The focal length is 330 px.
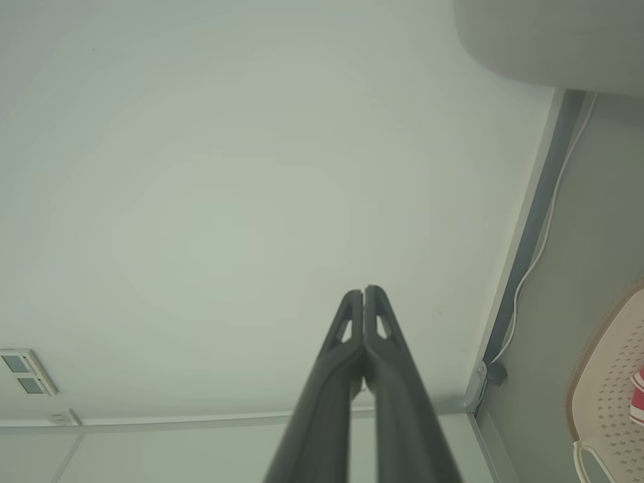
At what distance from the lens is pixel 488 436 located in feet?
3.02

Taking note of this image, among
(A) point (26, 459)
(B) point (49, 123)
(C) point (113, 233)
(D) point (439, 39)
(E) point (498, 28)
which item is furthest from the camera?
(A) point (26, 459)

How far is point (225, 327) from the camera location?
2.871ft

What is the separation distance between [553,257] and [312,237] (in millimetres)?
556

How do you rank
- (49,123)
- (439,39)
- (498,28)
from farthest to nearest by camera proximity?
(49,123) > (439,39) > (498,28)

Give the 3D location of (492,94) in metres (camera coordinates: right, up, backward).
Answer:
(0.332, 0.290, -0.630)

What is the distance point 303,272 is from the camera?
2.637 ft

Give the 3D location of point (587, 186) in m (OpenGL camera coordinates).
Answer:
(0.526, 0.112, -0.602)

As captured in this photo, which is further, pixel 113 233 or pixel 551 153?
pixel 113 233

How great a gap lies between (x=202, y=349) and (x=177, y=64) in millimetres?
668

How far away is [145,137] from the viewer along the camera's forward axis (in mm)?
667

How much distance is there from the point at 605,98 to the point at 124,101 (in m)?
0.88

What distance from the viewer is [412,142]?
66.9cm

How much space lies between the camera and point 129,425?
40.39 inches

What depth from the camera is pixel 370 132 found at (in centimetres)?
66.0

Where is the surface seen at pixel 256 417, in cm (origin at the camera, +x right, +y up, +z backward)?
(-20.9, -55.5, -102.3)

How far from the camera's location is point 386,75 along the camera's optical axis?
616mm

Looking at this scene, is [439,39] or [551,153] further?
[551,153]

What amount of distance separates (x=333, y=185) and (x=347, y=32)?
0.886ft

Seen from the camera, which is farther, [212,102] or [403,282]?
[403,282]

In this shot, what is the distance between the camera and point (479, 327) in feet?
2.95

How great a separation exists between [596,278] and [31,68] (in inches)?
42.65

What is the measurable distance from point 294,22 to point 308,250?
0.43 m
